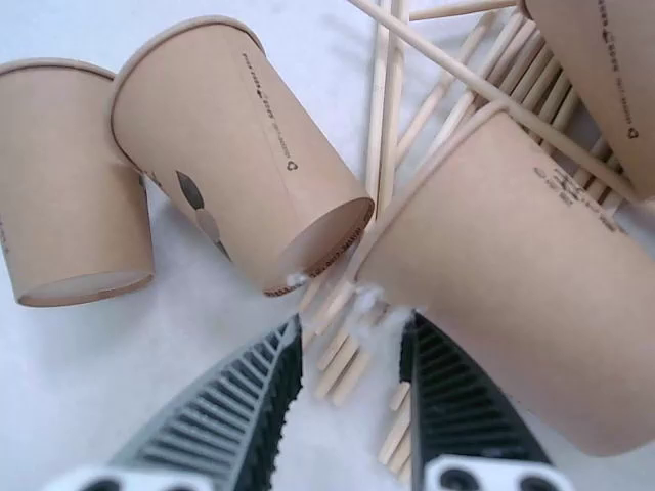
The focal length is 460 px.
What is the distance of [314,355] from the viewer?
0.624ft

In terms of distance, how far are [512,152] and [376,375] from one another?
0.329 ft

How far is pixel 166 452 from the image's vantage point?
0.082m

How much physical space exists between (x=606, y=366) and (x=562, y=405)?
0.017 m

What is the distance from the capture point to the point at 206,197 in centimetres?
15.4

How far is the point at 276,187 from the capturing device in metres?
0.147

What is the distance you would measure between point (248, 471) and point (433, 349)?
5.2 cm

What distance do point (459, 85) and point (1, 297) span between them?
0.817ft

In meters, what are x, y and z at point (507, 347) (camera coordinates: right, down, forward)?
(0.048, 0.027, 0.125)

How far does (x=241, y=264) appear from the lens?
0.158m

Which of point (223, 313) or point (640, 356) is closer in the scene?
point (640, 356)

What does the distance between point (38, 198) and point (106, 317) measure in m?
0.070

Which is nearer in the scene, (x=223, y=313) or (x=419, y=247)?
(x=419, y=247)

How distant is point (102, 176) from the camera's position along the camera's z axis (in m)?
0.182

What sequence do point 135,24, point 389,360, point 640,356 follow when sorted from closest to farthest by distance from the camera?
point 640,356 < point 389,360 < point 135,24

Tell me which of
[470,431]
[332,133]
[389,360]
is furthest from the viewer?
[332,133]

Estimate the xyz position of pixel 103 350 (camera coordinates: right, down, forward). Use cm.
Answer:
(-10.4, 4.8, 21.6)

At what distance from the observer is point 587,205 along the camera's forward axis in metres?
0.124

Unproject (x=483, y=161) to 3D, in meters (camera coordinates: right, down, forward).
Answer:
(0.040, -0.022, 0.119)

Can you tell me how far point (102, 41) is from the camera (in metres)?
0.268

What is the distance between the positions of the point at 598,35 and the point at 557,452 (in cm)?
13.7

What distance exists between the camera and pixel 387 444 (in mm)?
171
